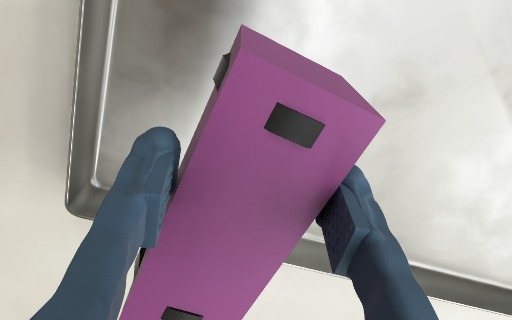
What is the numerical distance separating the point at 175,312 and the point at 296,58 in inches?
5.02

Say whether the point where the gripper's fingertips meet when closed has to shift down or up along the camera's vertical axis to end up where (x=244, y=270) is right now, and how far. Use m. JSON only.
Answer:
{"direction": "down", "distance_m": 0.041}

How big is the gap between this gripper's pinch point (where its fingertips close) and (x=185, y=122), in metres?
0.209

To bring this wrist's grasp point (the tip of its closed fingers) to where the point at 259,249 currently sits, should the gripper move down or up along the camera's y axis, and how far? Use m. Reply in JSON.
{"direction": "down", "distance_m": 0.030}

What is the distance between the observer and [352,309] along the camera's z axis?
1.580ft

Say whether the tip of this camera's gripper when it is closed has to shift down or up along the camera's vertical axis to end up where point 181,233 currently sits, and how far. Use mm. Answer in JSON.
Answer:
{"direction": "down", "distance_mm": 22}

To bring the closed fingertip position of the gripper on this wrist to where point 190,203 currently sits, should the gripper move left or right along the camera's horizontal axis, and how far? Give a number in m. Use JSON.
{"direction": "left", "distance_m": 0.023}

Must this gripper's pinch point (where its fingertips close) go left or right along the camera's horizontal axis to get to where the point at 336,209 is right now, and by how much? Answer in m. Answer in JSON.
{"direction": "right", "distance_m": 0.032}

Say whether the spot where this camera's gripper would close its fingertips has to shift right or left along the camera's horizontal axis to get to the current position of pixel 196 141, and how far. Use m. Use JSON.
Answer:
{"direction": "left", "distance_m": 0.021}

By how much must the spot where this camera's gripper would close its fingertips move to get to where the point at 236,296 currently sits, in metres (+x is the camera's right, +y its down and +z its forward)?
(-0.007, 0.056, 0.015)

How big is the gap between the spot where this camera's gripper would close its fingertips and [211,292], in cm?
5.8

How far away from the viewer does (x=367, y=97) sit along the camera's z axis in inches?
12.57

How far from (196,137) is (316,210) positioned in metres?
0.056

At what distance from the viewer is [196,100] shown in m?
0.316

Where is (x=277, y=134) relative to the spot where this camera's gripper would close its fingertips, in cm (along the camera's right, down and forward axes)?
(0.9, -1.6, -2.6)

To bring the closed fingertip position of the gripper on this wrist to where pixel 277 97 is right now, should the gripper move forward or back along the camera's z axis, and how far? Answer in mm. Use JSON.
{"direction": "back", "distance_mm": 31}

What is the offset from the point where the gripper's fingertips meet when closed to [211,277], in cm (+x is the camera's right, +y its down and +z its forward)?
(-1.8, 4.5, 0.8)

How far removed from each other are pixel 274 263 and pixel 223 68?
0.084 metres

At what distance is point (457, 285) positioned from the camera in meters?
0.427

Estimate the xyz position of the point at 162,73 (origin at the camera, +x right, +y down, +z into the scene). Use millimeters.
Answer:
(-87, -81, 303)
